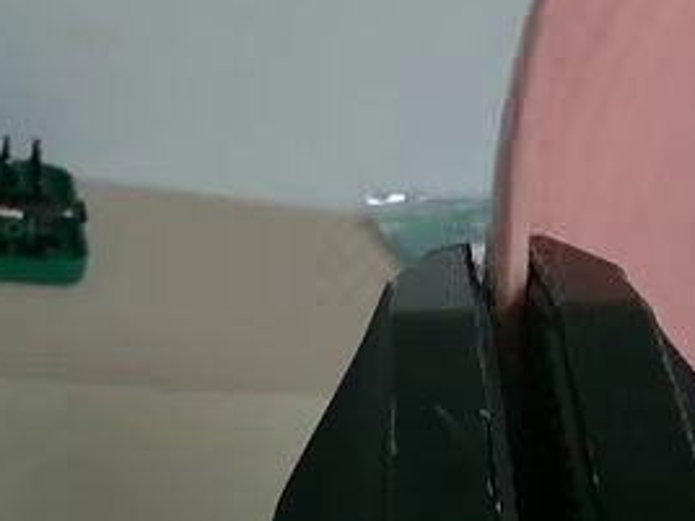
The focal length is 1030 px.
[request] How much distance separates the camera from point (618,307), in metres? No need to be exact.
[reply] about 0.08 metres
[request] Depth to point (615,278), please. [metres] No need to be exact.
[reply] about 0.08 metres
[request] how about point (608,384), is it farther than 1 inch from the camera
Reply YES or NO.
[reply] YES
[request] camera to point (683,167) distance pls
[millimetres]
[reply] about 123 millimetres
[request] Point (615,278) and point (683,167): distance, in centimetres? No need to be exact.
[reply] about 5 centimetres
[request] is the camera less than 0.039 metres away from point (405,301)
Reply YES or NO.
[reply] NO
